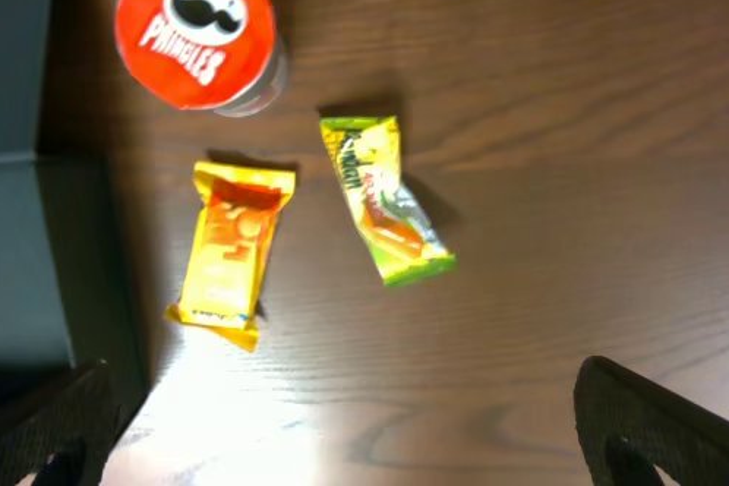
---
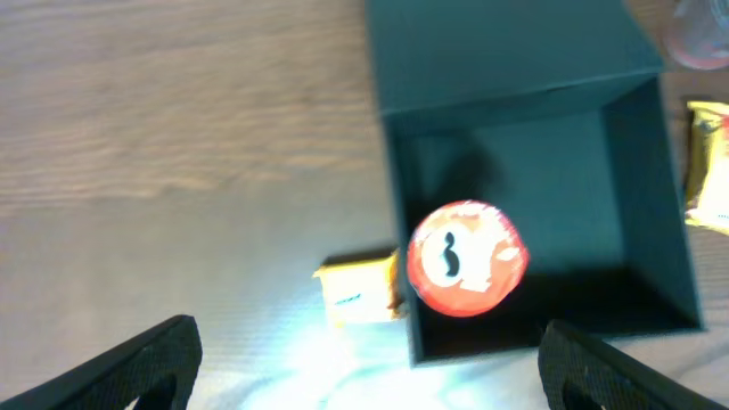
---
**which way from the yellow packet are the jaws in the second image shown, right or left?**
left

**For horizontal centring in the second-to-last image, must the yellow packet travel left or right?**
right

